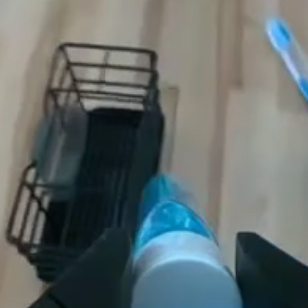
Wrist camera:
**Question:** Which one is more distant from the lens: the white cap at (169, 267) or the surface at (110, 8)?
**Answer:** the surface at (110, 8)

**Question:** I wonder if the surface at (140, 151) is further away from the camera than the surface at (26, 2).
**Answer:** no

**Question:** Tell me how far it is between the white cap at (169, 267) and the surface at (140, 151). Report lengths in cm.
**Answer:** 32.0 cm

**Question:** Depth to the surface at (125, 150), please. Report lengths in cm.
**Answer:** 42.8 cm

